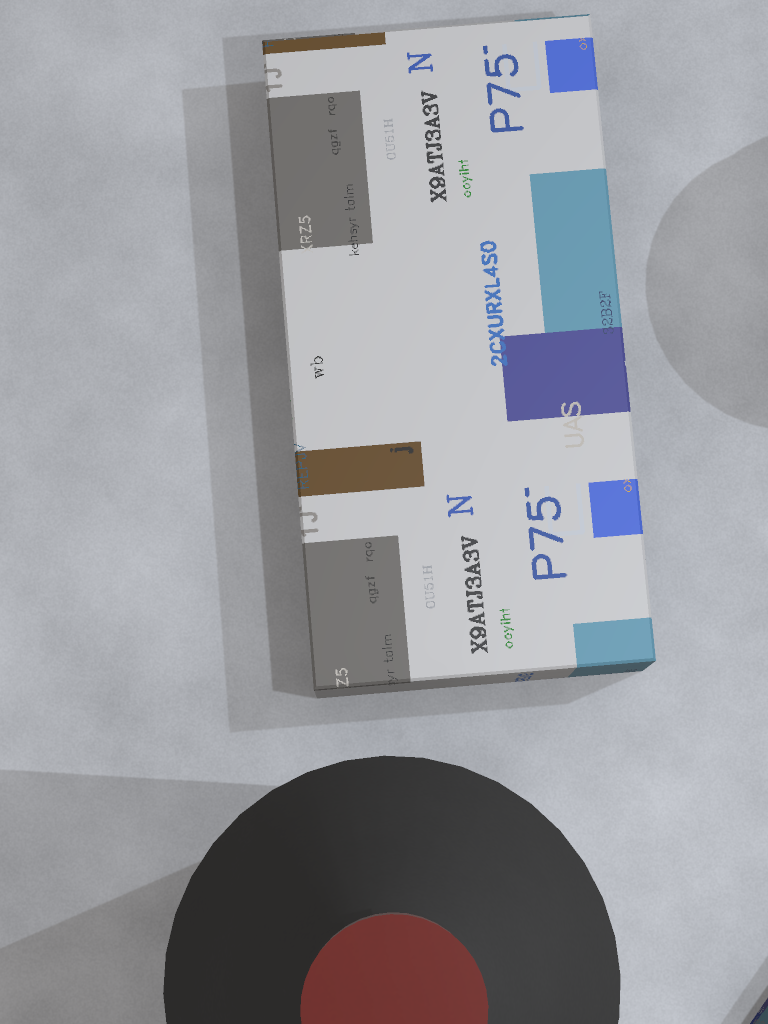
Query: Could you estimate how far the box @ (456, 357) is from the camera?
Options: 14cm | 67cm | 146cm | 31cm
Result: 67cm
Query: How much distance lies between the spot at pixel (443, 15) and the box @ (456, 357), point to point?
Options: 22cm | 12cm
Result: 12cm
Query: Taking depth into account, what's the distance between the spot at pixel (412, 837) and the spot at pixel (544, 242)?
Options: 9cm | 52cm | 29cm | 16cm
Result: 29cm
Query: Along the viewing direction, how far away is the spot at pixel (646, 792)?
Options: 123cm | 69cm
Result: 69cm
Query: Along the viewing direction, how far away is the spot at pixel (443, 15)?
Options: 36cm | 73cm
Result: 73cm
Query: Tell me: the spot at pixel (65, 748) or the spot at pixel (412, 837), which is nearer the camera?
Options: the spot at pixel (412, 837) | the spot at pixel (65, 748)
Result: the spot at pixel (412, 837)
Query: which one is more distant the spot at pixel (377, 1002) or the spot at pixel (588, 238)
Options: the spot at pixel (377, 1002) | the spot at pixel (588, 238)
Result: the spot at pixel (588, 238)
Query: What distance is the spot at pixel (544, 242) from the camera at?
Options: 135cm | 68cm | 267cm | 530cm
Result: 68cm
